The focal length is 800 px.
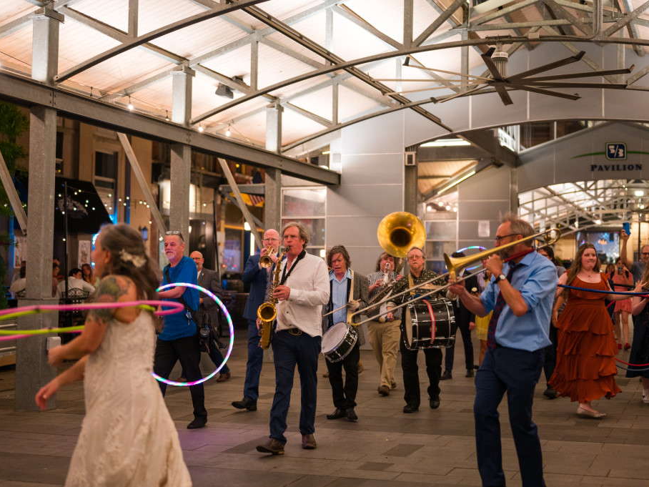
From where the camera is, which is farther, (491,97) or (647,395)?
(491,97)

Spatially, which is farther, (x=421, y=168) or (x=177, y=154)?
(x=421, y=168)

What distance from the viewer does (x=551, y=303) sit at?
5.23 meters

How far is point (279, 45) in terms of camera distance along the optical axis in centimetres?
1323

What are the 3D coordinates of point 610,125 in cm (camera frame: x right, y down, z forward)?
(852, -352, 2381)

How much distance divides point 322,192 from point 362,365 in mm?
7862

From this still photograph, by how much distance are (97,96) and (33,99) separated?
12.1ft

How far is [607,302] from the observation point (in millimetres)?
9507

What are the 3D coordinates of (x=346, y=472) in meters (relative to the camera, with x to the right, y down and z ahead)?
(0.17, 1.77, 6.18)

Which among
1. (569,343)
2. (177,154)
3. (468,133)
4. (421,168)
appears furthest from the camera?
(421,168)

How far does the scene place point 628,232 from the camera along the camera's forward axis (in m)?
12.0

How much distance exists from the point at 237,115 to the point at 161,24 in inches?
157

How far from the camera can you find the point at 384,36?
13.0 m

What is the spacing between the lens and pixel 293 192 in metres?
20.5

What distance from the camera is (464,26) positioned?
1515cm

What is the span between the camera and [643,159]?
23013 mm

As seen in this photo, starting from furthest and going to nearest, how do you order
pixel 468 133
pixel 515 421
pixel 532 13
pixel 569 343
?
1. pixel 468 133
2. pixel 532 13
3. pixel 569 343
4. pixel 515 421

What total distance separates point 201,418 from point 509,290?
4137 millimetres

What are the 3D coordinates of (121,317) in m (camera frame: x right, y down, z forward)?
(-0.95, 0.34, 3.75)

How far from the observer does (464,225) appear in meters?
25.7

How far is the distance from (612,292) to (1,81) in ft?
22.4

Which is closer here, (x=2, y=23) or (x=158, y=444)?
(x=158, y=444)

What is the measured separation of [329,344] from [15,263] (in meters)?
13.8
